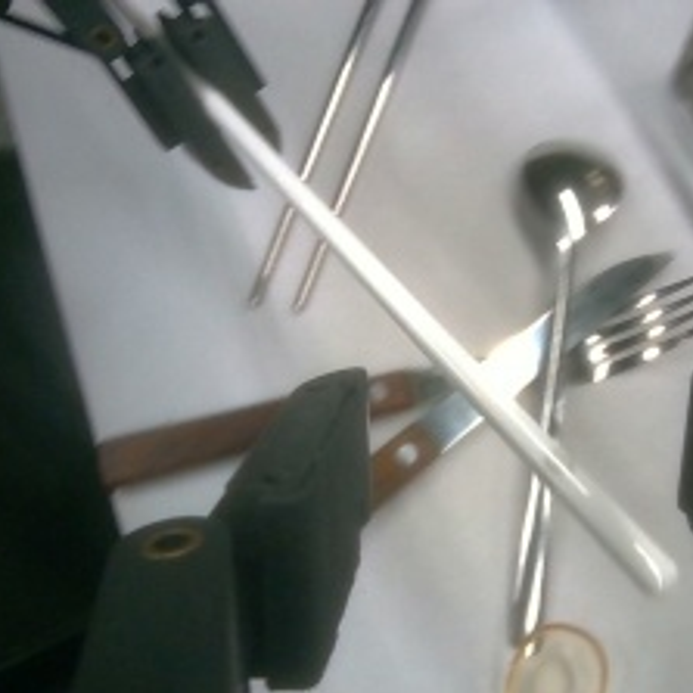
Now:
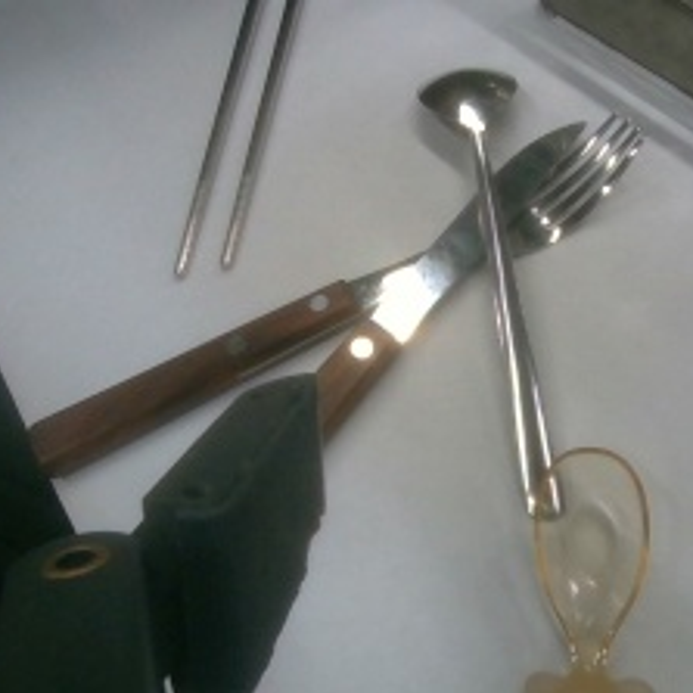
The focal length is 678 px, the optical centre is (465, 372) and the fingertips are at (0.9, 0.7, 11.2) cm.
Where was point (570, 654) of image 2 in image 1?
out of view
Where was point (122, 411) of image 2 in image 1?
[187, 449]
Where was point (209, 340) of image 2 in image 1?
[273, 399]
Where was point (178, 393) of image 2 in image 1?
[238, 446]
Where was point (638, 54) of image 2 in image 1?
out of view
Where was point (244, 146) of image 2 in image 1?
[340, 170]
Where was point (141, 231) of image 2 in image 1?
[222, 245]
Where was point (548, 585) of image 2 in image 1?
out of view
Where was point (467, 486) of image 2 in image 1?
[466, 602]
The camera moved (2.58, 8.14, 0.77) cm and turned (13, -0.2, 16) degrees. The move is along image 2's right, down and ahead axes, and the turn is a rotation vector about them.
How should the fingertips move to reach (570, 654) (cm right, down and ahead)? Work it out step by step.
Match in image 1: out of view, so can't triangulate
Depth by eye ≈ 15.3 cm
Right of the camera = (x - centre x) * depth / focal length = (570 - 465) * 15.3 / 678 = 2.4 cm
Down from the camera = (y - centre y) * depth / focal length = (654 - 372) * 15.3 / 678 = 6.4 cm
From the fingertips = (right, down, depth) - fingertips = (2.4, 6.4, 15.3) - (0.9, 0.7, 11.2) = (1.5, 5.7, 4.1) cm
Between the fingers? no
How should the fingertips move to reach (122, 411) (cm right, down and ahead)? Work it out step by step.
Match in image 1: (187, 449)
Lens distortion: small
With the camera's turn undone = (187, 449) rotated by (-13, 0.2, -16) degrees = (228, 690)
Parallax in y = 690 - 411 = 279 px
Pixels from centre = 690 - 372 = 318 px
Depth = (focal length * move down - pixels from centre * move ahead) / parallax = (678 * 8.14 - 318 * 0.77) / 279 = (5518.92 - 244.86) / 279 = 5274.06 / 279 = 18.9 cm
Right of the camera = (x - centre x) * depth / focal length = (122 - 465) * 18.9 / 678 = -9.6 cm
Down from the camera = (y - centre y) * depth / focal length = (411 - 372) * 18.9 / 678 = 1.1 cm
From the fingertips = (right, down, depth) - fingertips = (-9.6, 1.1, 18.9) - (0.9, 0.7, 11.2) = (-10.5, 0.4, 7.7) cm
Between the fingers? no
